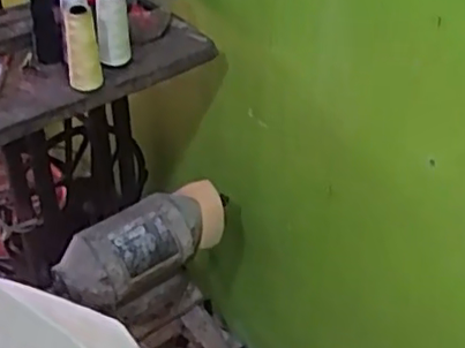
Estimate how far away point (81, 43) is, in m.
0.976
